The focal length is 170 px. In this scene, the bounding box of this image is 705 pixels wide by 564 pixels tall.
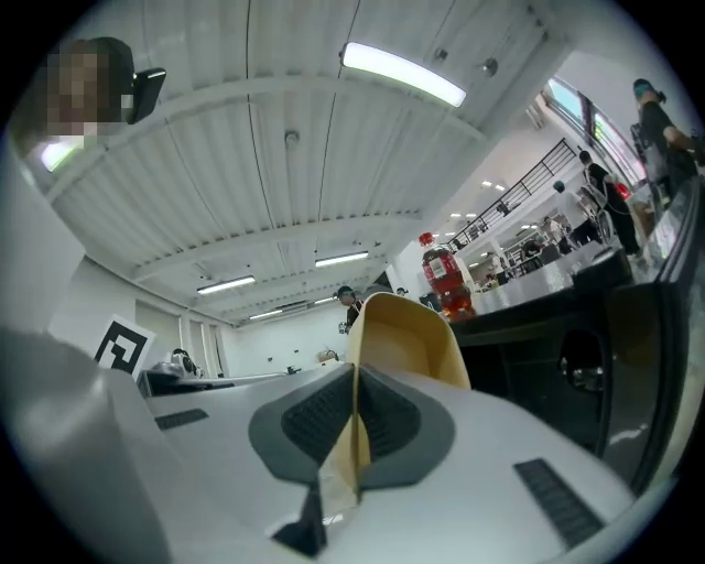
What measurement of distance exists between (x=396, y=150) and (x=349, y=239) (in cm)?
193.7

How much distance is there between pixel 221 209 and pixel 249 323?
5127 millimetres

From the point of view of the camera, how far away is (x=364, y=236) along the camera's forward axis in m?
3.458

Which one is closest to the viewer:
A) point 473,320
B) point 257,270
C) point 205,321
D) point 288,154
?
point 473,320

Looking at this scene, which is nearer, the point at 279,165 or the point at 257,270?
the point at 279,165

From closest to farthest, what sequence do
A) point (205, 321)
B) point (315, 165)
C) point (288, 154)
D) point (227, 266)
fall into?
point (288, 154) → point (315, 165) → point (227, 266) → point (205, 321)

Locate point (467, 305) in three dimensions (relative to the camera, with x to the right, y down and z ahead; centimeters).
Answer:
(18.9, 4.2, 24.8)

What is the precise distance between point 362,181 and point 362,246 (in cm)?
183.8

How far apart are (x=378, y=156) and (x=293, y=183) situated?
1.091 meters

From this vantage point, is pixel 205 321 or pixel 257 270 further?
pixel 205 321

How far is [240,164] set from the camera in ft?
4.147

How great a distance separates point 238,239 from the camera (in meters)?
2.130

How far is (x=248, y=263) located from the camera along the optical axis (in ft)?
9.304

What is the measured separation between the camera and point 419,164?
2.036 m

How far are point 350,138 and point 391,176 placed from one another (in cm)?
90.0

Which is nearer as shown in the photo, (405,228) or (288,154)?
(288,154)

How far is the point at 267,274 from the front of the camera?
349.3cm

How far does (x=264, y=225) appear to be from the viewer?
7.163ft

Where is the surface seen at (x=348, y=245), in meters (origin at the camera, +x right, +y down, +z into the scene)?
(-0.154, -0.789, 3.578)

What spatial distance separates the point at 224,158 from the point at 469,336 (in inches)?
82.47

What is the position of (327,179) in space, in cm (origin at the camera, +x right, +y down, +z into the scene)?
(-35.0, -127.7, 186.8)

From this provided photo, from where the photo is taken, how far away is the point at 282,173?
5.149 ft

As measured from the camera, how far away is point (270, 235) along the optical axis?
89.88 inches
